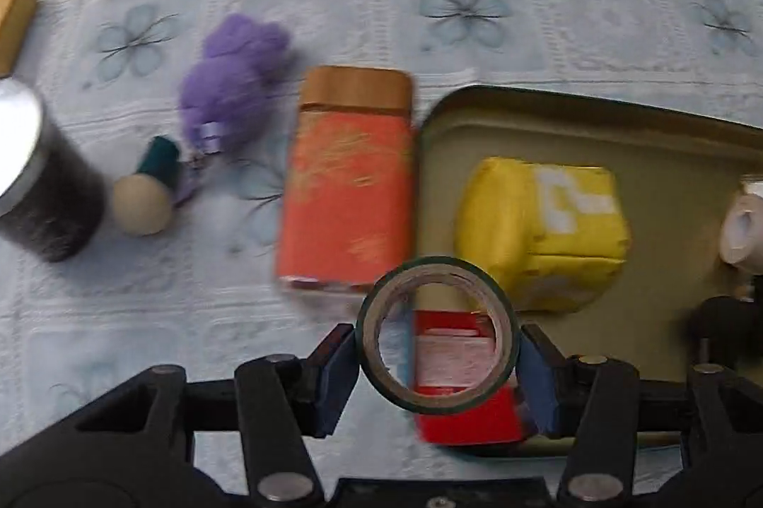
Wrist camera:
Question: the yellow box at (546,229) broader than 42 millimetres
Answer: Yes.

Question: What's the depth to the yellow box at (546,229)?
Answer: About 23.6 centimetres.

